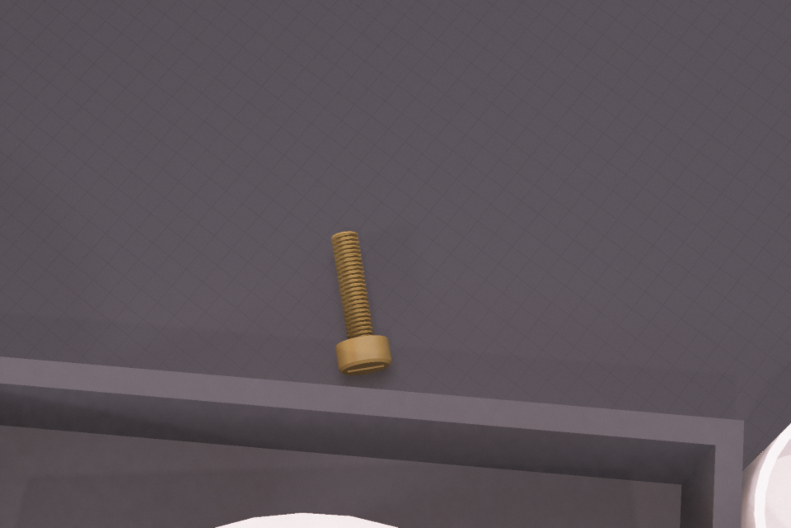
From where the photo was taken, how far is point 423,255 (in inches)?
24.92

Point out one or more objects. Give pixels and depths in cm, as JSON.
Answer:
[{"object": "bolt", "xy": [357, 313], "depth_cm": 61.2}]

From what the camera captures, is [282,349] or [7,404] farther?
[282,349]

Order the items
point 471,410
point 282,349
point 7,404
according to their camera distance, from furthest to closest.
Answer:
1. point 282,349
2. point 7,404
3. point 471,410

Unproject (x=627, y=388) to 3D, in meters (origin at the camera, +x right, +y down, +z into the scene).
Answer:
(0.083, 0.044, 0.618)

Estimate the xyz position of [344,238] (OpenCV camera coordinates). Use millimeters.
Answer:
(-18, -9, 621)

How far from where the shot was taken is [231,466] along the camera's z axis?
0.608m

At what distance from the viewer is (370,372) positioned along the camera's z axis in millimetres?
618

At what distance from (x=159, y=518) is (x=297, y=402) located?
0.093 meters

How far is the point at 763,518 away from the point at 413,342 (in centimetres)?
15.5

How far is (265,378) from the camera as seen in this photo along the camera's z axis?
2.035 feet

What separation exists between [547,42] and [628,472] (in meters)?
0.170

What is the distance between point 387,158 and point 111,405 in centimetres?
14.8

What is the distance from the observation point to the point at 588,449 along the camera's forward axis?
0.559 m

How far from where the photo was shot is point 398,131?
64.7 centimetres

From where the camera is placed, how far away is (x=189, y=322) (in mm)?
627

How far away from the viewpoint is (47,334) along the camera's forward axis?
62.6 centimetres

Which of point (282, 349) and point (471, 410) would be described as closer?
point (471, 410)
